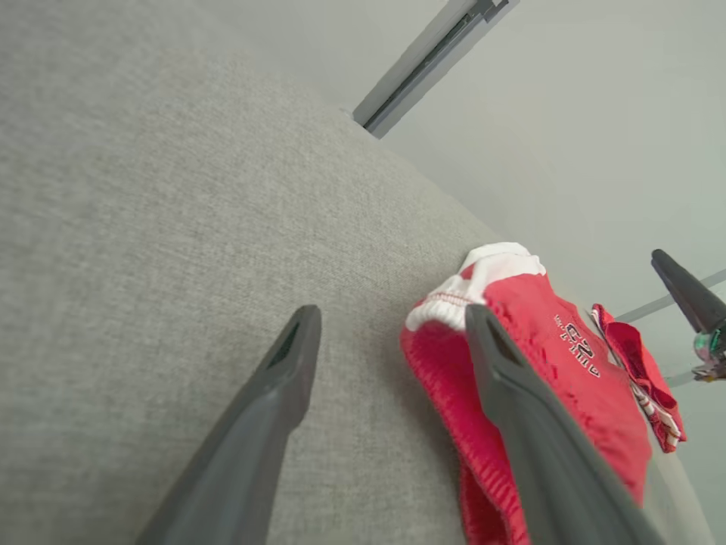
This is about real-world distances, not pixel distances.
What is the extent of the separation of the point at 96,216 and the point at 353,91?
0.555m

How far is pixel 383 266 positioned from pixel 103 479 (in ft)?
0.440

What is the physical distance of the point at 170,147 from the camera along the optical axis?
14.2 centimetres

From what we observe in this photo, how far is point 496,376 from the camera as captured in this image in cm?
7.7

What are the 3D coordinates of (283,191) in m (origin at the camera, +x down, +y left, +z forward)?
(-0.036, 0.035, 0.169)

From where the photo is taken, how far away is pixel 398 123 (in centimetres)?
62.0

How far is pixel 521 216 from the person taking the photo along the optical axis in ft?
2.539

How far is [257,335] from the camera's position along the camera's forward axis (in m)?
0.121

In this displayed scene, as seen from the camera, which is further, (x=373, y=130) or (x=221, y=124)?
(x=373, y=130)

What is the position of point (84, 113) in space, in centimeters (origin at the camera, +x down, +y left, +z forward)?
(-5.1, 8.9, 12.6)

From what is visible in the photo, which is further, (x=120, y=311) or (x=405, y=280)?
(x=405, y=280)

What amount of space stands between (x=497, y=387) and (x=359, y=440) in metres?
0.065

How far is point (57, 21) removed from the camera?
141mm

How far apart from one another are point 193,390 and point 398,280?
11.3 cm

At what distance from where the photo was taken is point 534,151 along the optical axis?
0.650 m

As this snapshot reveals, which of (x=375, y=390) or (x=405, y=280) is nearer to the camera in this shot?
(x=375, y=390)

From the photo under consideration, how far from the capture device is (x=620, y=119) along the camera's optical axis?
0.600 m

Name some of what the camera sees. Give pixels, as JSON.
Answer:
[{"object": "garment", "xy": [627, 349]}]
